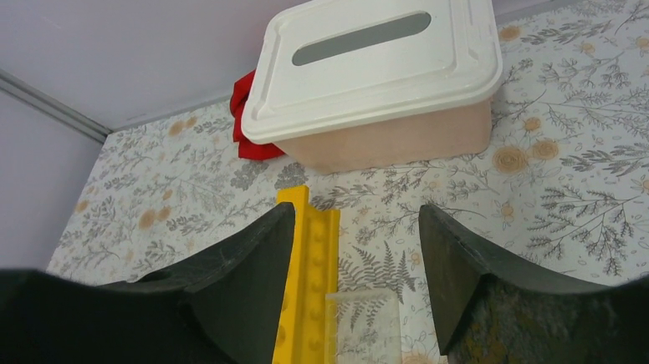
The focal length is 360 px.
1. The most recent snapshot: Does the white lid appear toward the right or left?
right
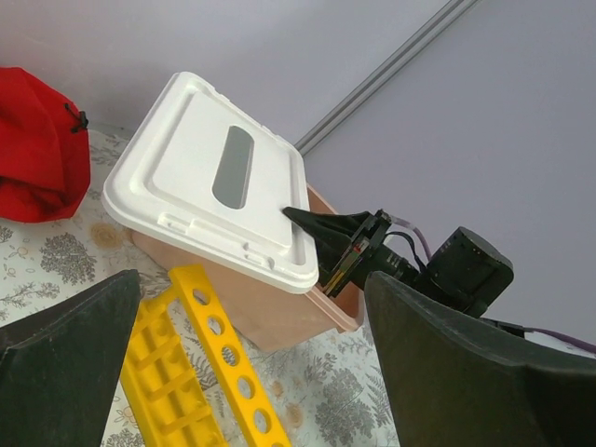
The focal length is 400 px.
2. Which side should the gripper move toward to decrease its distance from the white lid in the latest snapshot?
left
